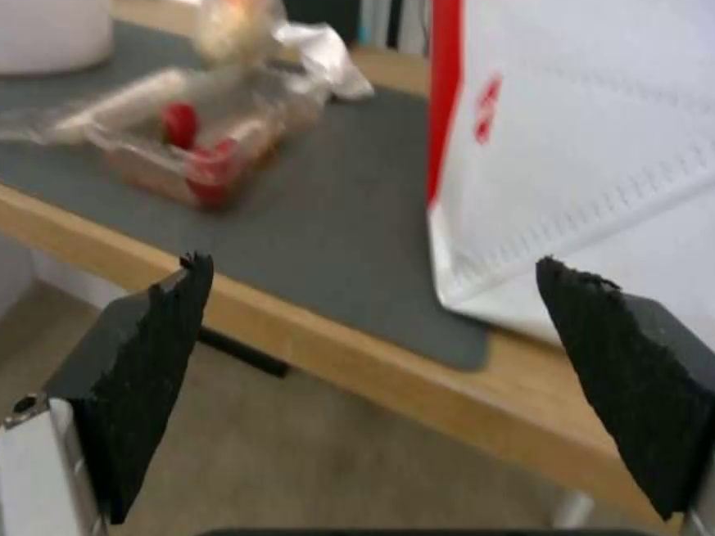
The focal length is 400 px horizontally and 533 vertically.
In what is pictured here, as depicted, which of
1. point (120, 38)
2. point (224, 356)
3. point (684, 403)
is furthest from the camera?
point (224, 356)

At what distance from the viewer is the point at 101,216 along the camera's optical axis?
0.227 m

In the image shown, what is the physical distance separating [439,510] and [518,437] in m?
0.987

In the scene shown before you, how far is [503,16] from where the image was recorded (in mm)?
171

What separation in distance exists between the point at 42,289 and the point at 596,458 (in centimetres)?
168.2

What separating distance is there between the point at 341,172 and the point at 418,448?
0.982 m

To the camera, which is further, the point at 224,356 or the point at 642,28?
the point at 224,356

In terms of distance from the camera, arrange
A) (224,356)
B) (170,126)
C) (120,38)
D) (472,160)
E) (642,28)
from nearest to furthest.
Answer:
(642,28), (472,160), (170,126), (120,38), (224,356)

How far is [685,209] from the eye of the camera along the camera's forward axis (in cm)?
15.7

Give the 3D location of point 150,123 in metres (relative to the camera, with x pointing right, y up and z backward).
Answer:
(-0.164, 0.086, -0.310)

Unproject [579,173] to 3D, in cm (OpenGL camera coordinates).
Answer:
(9.4, 3.0, -17.0)

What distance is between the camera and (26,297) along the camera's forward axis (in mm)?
1303

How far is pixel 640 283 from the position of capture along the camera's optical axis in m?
0.170

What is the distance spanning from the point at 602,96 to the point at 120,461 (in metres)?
0.187

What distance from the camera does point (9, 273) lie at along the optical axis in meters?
1.256

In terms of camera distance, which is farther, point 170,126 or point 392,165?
point 392,165

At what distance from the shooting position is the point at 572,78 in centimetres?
16.3

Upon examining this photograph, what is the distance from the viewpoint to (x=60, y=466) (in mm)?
68

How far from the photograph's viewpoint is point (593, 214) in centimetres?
17.1

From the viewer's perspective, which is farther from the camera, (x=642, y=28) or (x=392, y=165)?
(x=392, y=165)

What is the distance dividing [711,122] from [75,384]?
0.208 metres

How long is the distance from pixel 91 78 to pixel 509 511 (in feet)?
3.835

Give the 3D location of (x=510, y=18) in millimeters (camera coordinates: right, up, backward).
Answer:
(65, 79, -169)
